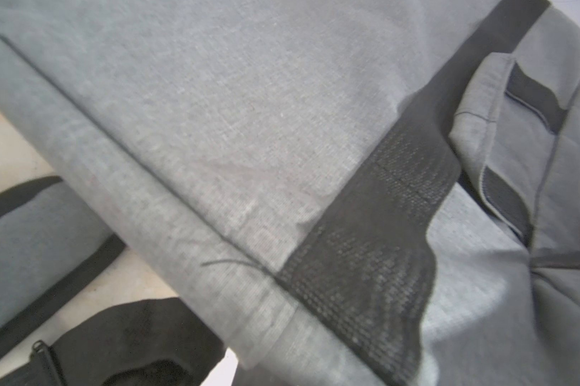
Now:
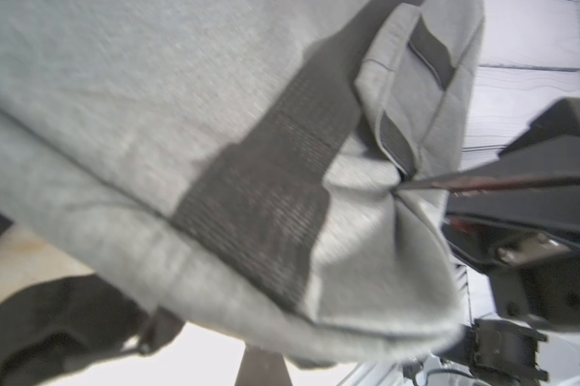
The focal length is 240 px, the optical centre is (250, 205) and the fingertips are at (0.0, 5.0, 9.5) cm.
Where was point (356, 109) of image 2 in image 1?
[455, 162]
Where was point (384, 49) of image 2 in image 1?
[480, 100]
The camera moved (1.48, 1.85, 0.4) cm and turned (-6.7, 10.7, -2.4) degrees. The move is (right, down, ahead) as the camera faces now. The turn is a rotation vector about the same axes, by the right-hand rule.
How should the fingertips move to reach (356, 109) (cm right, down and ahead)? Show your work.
In image 1: (455, 162)
Lens distortion: small, but non-square pixels can throw off triangulation
Depth ≈ 10.6 cm
Right of the camera ≈ 4.7 cm
Down from the camera ≈ -4.0 cm
Offset = (right, down, depth) − fingertips = (4.7, -4.0, 10.6) − (0.0, 5.0, 9.5) = (4.7, -9.0, 1.1) cm
Between the fingers? no
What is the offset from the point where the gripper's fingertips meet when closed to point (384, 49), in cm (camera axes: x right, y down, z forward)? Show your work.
In image 1: (480, 100)
Lens distortion: small, but non-square pixels can throw off triangulation
Depth ≈ 12.1 cm
Right of the camera ≈ 6.8 cm
Down from the camera ≈ -7.4 cm
Offset = (right, down, depth) − fingertips = (6.8, -7.4, 12.1) − (0.0, 5.0, 9.5) = (6.8, -12.4, 2.6) cm
Between the fingers? no
